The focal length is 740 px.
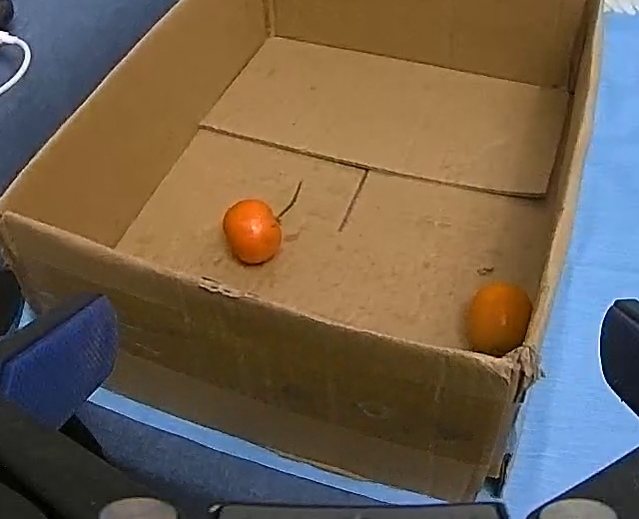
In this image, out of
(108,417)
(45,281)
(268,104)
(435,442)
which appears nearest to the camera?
(435,442)

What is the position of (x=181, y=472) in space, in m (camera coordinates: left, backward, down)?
(0.081, -0.424, 0.127)

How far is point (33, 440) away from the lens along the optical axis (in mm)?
74

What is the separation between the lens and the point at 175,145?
533 millimetres

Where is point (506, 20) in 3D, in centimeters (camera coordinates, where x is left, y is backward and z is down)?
(-14.3, -54.0, -18.1)

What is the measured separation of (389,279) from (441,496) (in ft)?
0.45

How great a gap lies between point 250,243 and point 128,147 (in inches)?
4.20

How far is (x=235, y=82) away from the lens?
23.39 inches

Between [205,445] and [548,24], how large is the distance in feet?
1.26

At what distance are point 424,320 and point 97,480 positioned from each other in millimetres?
376

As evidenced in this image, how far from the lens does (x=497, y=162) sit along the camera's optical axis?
51.9cm

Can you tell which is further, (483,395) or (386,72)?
(386,72)

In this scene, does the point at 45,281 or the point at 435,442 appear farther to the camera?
the point at 45,281

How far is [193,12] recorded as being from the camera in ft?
1.69

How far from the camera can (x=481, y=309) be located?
1.315 ft

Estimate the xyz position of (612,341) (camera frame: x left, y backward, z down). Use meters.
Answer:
(-0.052, -0.127, 0.016)

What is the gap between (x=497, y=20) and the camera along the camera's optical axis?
1.782 ft

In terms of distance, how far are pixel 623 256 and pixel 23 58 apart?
0.43 metres

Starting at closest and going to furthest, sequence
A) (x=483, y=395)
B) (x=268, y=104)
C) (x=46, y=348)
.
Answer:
(x=46, y=348) < (x=483, y=395) < (x=268, y=104)

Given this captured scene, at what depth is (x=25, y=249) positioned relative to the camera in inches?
14.87

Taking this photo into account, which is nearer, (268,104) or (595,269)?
(595,269)

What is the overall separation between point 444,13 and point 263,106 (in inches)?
6.33

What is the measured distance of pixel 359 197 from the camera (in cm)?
51.0
